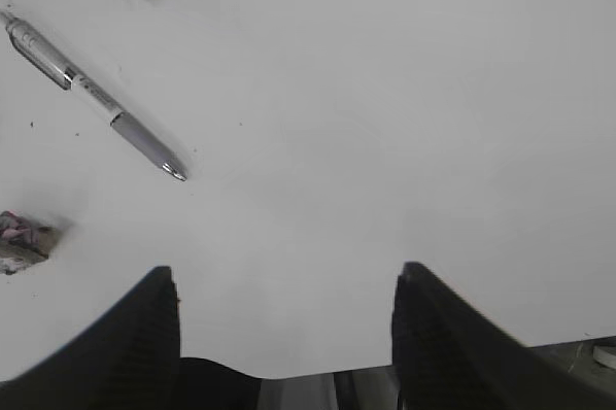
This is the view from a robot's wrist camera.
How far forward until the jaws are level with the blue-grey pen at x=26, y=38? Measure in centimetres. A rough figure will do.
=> About 21 cm, forward only.
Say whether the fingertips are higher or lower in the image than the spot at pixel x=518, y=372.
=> The fingertips are higher in the image.
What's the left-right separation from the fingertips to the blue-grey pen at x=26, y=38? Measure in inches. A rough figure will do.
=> 6 in to the left, approximately.
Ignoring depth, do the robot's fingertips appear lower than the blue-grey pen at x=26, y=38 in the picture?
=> Yes.
